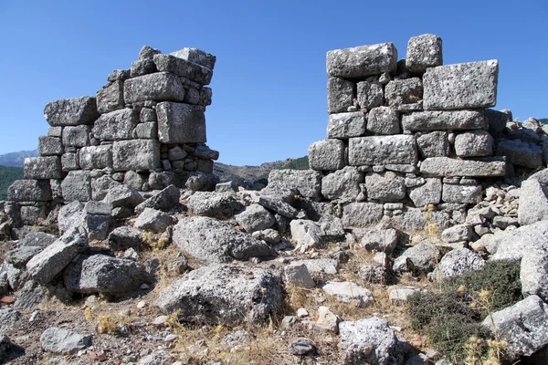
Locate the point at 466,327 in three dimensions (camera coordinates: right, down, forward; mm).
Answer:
(1463, 1102, 3348)

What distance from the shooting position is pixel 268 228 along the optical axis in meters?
5.93

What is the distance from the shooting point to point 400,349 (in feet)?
10.9

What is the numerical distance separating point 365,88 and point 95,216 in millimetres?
4263

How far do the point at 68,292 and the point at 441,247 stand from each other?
4.22 m

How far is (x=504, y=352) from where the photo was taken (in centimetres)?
316

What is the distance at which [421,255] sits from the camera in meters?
4.87

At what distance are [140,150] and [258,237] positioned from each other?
126 inches

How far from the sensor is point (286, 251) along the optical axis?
221 inches

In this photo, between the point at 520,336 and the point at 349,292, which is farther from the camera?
the point at 349,292

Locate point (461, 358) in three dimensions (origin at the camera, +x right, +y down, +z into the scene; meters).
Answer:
(1.35, 1.26, 3.16)

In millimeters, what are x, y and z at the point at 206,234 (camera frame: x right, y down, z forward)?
(-822, 643, 5387)

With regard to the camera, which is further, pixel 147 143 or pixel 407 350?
pixel 147 143

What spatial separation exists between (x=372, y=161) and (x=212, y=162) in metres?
3.26

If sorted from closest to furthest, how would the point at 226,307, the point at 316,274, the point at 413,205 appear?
the point at 226,307
the point at 316,274
the point at 413,205

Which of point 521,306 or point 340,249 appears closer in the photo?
point 521,306

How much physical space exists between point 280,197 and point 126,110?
339 cm

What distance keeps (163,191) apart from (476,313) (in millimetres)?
4628

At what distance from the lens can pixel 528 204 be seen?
5.03 meters

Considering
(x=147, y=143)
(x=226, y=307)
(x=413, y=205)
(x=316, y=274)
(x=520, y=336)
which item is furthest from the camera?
(x=147, y=143)

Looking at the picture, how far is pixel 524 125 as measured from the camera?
739 cm

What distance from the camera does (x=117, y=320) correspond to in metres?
4.10

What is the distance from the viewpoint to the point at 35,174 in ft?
29.5
